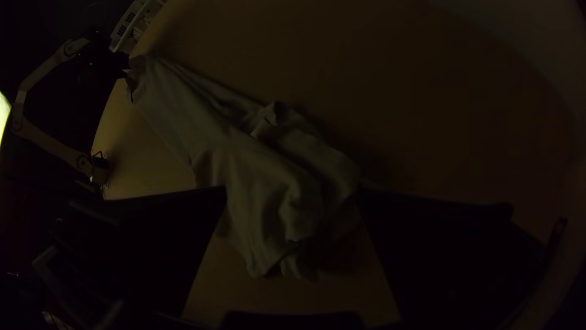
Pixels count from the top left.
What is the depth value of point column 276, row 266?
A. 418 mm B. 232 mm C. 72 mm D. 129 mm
B.
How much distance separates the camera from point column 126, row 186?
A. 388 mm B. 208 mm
A.
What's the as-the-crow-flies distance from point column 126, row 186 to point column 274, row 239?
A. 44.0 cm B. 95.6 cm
A.
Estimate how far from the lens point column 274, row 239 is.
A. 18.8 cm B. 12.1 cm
A.
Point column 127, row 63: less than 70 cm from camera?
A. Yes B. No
A.
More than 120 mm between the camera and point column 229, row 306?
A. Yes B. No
A.
